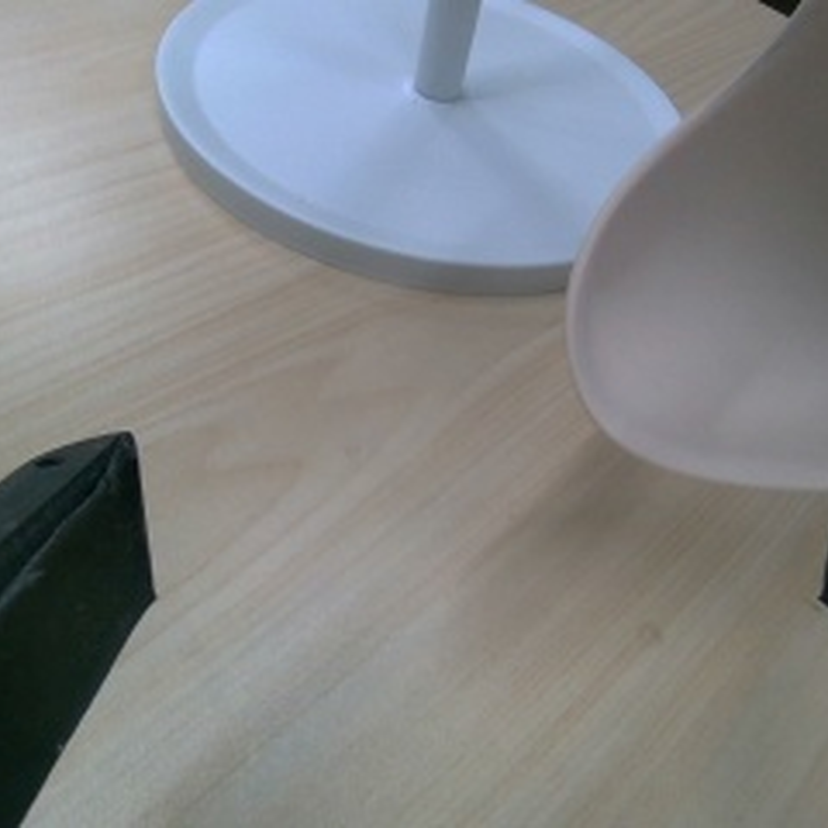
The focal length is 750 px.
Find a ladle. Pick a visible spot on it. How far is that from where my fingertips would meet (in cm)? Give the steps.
Where the fingertips would meet: pixel (478, 464), depth ~ 11.4 cm
Ladle: pixel (781, 319), depth ~ 15.8 cm
Forward = object depth - fingertip depth = 15.8 - 11.4 = 4.4 cm
Right of the fingertips ~ 6.8 cm
Down from the fingertips ~ -2.8 cm
Straight-line distance = sqrt(forward**2 + right**2 + down**2) = sqrt(4.4**2 + 6.8**2 + (-2.8)**2) = 8.6 cm
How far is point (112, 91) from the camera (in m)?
0.27
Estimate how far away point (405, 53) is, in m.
0.30
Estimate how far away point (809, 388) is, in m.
0.16
